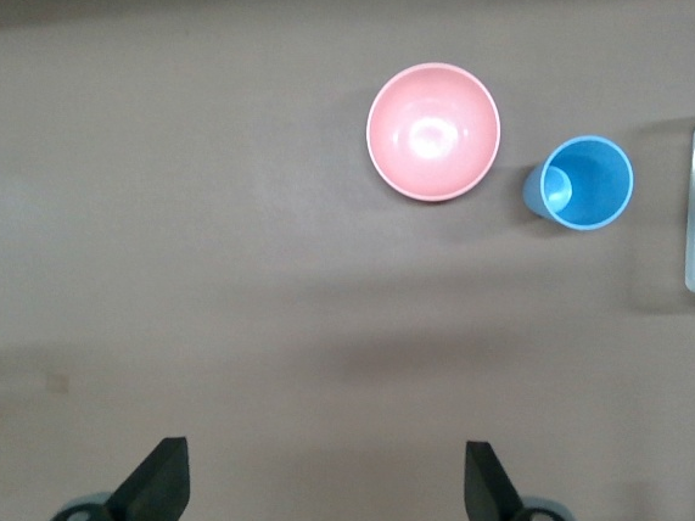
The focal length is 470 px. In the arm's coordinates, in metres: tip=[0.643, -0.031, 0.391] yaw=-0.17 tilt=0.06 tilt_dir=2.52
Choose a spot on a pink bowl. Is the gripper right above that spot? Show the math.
Pink bowl: at (433, 132)
Spot straight below the gripper: (368, 300)
Error right in the image ≈ 0.074 m
Error up in the image ≈ 0.188 m
Image right, in the arm's axes = (cos(yaw), sin(yaw)) = (cos(-0.17), sin(-0.17)) = (0.986, -0.169)
Image up, in the arm's axes = (-sin(yaw), cos(yaw)) = (0.169, 0.986)
Move = error right · image right + error up · image up = 0.074 · (0.986, -0.169) + 0.188 · (0.169, 0.986) = (0.105, 0.173) m
Goal = tip + move = (0.643, -0.031) + (0.105, 0.173) = (0.748, 0.142) m
Length of the move = √(0.105² + 0.173²) = 0.202 m
Lined up (within 0.02 m)? 0.202 ≥ 0.02, so no
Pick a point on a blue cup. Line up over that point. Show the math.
Blue cup: at (584, 184)
Spot straight below the gripper: (368, 300)
Error right in the image ≈ 0.231 m
Error up in the image ≈ 0.128 m
Image right, in the arm's axes = (cos(yaw), sin(yaw)) = (cos(-0.17), sin(-0.17)) = (0.986, -0.169)
Image up, in the arm's axes = (-sin(yaw), cos(yaw)) = (0.169, 0.986)
Move = error right · image right + error up · image up = 0.231 · (0.986, -0.169) + 0.128 · (0.169, 0.986) = (0.249, 0.087) m
Goal = tip + move = (0.643, -0.031) + (0.249, 0.087) = (0.892, 0.056) m
Length of the move = √(0.249² + 0.087²) = 0.264 m
Lined up already (within 0.02 m)? 0.264 ≥ 0.02, so no
